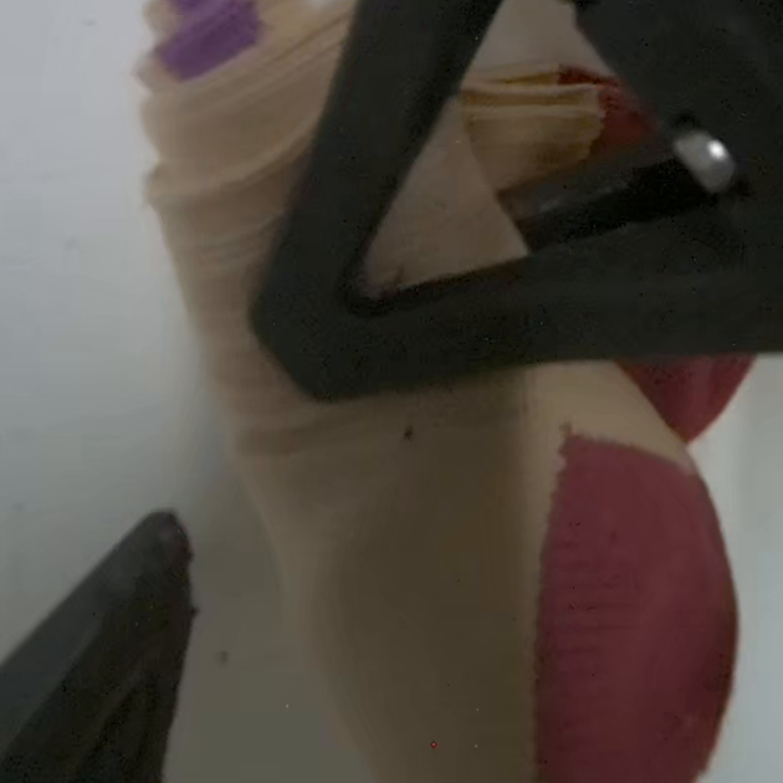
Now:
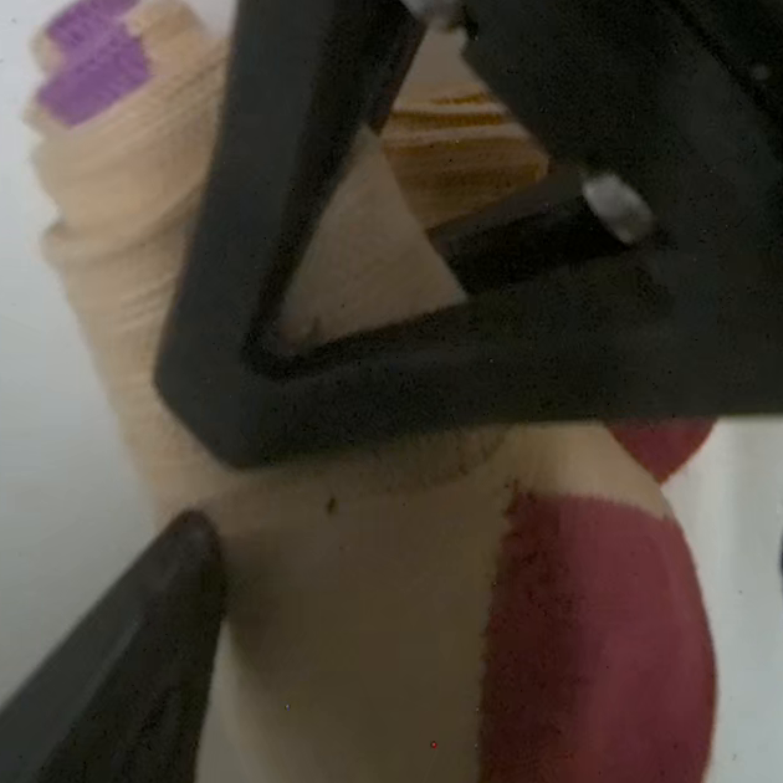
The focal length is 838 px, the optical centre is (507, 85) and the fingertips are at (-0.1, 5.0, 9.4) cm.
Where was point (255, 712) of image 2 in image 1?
[326, 626]
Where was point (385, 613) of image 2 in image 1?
[449, 537]
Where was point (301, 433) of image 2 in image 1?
[387, 365]
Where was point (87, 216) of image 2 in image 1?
[192, 165]
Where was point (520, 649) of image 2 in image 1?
[569, 574]
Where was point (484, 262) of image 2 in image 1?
[545, 225]
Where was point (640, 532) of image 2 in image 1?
[673, 482]
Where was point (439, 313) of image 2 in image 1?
[512, 263]
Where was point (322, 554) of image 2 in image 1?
[398, 478]
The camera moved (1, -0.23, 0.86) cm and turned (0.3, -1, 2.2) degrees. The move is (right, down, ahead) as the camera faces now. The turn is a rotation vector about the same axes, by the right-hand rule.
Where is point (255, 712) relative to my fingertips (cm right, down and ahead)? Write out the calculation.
Match in image 1: (326, 626)
Lens distortion: small
Without the rotation = (326, 626) rotated by (-0.3, 1, -2.2) degrees = (362, 637)
Disparity in x = 362 - 255 = 107 px
Pixels from centre = 362 - 507 = -145 px
Depth = (focal length · move right - pixels from centre · move ahead) / disparity = (838 · 1 - (-145) · 0.86) / 107 = (838 - (-124.7)) / 107 = 962.7 / 107 = 9.0 cm
Right of the camera ≈ -2.7 cm
Down from the camera ≈ 6.3 cm
Offset = (right, down, depth) - fingertips = (-2.7, 6.3, 9.0) - (-0.1, 5.0, 9.4) = (-2.6, 1.3, -0.4) cm
Is that point where the fingertips would close? maybe
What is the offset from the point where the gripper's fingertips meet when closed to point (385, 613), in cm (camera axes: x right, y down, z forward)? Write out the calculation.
Match in image 1: (449, 537)
Lens distortion: small
Without the rotation = (449, 537) rotated by (-0.3, 1, -2.2) degrees = (481, 544)
Disparity in x = 481 - 385 = 96 px
Pixels from centre = 481 - 507 = -26 px
Depth = (focal length · move right - pixels from centre · move ahead) / disparity = (838 · 1 - (-26) · 0.86) / 96 = (838 - (-22.36)) / 96 = 860.36 / 96 = 9.0 cm
Right of the camera ≈ -1.3 cm
Down from the camera ≈ 5.3 cm
Offset = (right, down, depth) - fingertips = (-1.3, 5.3, 9.0) - (-0.1, 5.0, 9.4) = (-1.2, 0.3, -0.4) cm
Is that point where the fingertips would close? yes
